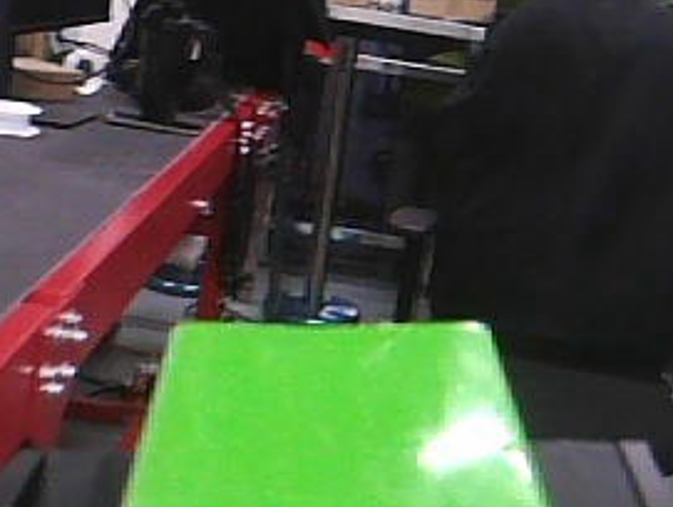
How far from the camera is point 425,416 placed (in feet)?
0.312

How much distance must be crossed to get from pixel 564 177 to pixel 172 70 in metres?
0.800

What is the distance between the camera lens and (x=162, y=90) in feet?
6.806

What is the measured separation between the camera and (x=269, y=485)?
8.7 centimetres

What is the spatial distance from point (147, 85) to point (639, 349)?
3.444ft

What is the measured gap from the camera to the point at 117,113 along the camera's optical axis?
2078mm

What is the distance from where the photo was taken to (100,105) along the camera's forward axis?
213.9 centimetres

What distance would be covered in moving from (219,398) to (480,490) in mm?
22

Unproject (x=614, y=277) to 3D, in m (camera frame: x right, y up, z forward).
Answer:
(0.529, -0.044, 2.354)

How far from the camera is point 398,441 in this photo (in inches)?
3.62

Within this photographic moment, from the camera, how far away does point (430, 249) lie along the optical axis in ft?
7.686

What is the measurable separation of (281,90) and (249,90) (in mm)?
83

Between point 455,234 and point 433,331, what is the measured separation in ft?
7.530

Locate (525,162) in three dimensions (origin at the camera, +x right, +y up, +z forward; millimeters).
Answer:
(368, 178, 2392)

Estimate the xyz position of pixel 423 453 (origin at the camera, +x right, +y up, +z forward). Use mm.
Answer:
(6, -15, 91)

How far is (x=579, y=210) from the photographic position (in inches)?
93.14

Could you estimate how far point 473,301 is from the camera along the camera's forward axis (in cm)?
238.2
